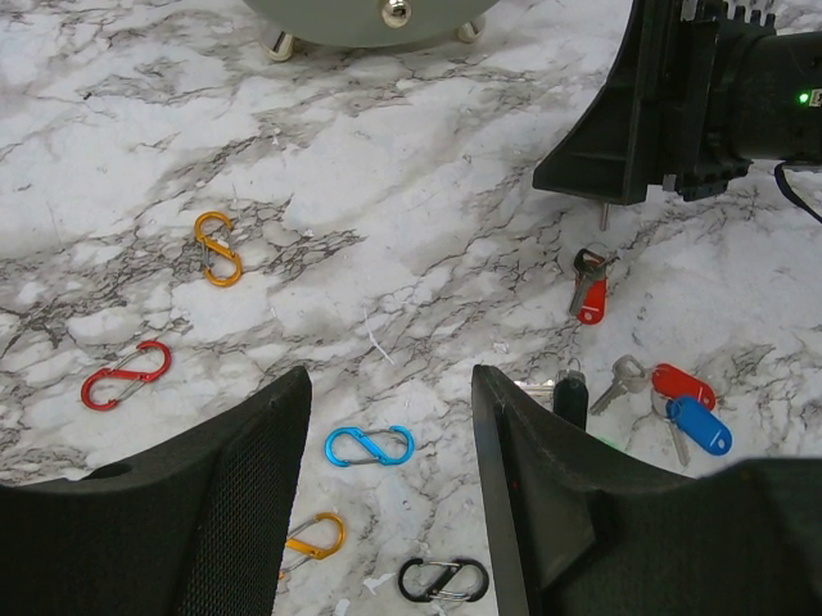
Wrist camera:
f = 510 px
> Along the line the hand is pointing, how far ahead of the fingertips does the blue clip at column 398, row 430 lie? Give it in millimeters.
59
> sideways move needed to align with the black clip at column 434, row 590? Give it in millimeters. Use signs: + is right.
+18
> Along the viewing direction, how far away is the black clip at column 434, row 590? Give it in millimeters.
278
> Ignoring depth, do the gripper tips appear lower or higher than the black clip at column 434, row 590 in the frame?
higher
